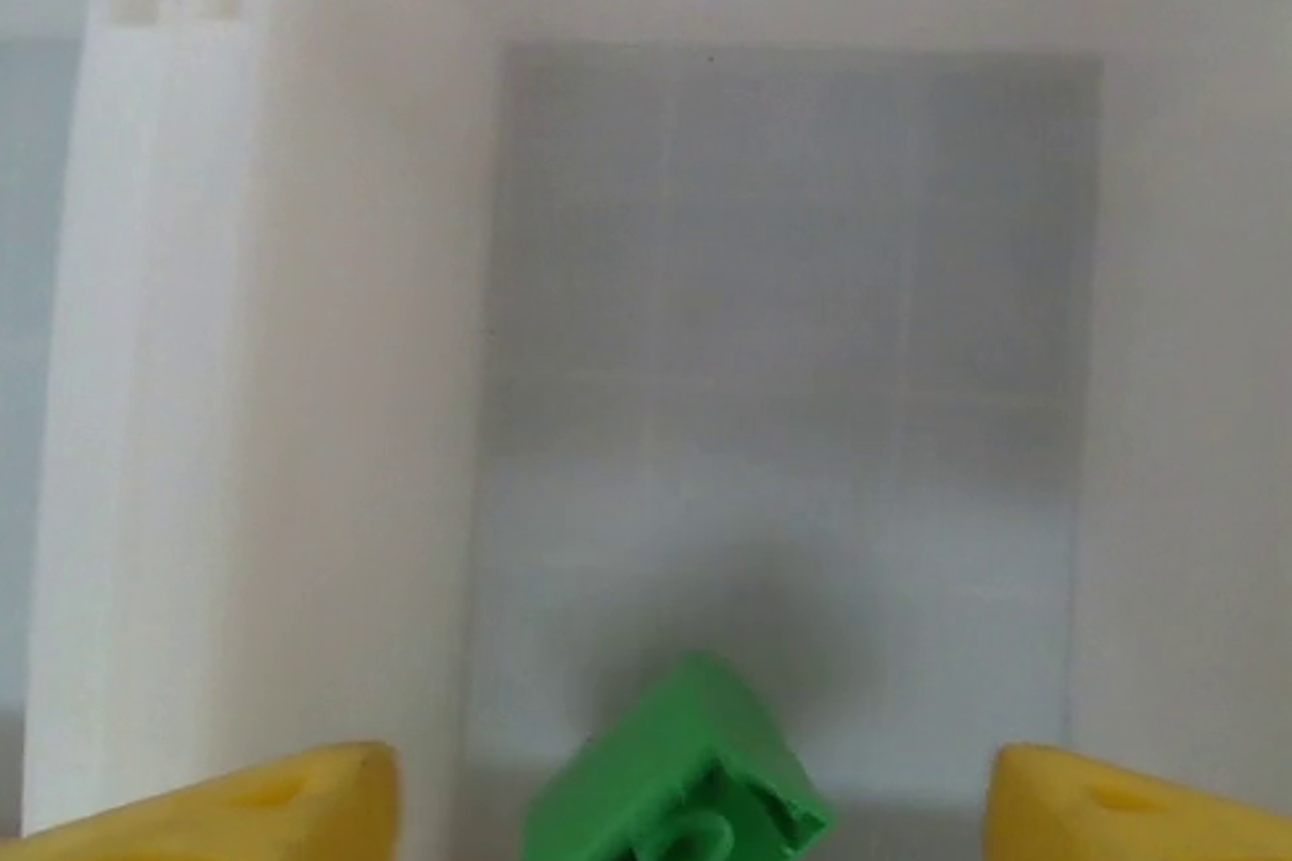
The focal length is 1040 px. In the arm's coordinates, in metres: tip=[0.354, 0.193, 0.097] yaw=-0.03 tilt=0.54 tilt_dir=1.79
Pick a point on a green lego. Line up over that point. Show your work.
Green lego: pixel (685, 809)
Going straight down, the gripper lands at: (766, 648)
Gap right in the picture ≈ -0.007 m
Gap up in the picture ≈ -0.012 m
Picture right, in the arm's axes = (cos(yaw), sin(yaw)) = (cos(-0.03), sin(-0.03)) = (1.000, -0.030)
Picture up, in the arm's axes = (-sin(yaw), cos(yaw)) = (0.030, 1.000)
Move = gap right × picture right + gap up × picture up = -0.007 × (1.000, -0.030) + (-0.012) × (0.030, 1.000) = (-0.007, -0.012) m
New position = tip + move = (0.354, 0.193) + (-0.007, -0.012) = (0.347, 0.181) m
Distance to move = √((-0.007)² + (-0.012)²) = 0.014 m
Lined up before the move (within 0.02 m)? 0.014 < 0.02, so yes
